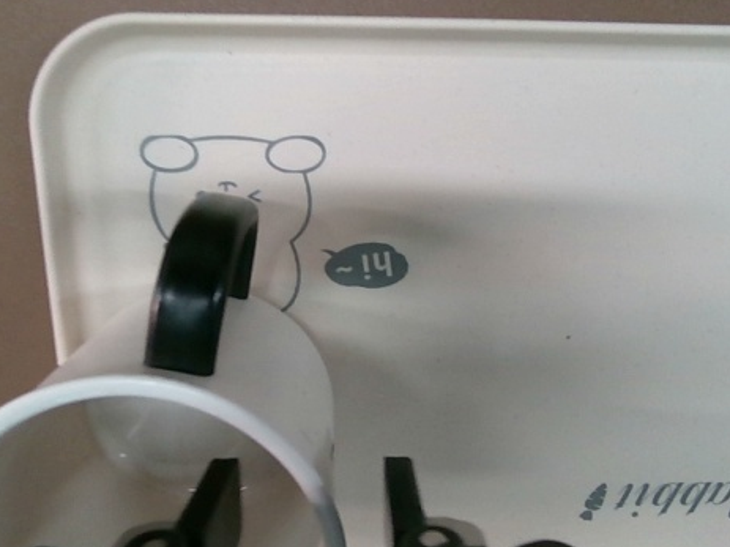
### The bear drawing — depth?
Its depth is about 19.5 centimetres.

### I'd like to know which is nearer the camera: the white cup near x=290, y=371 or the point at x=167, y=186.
That's the white cup near x=290, y=371.

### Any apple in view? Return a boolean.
false

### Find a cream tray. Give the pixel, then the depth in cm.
x=598, y=193, 20.5 centimetres

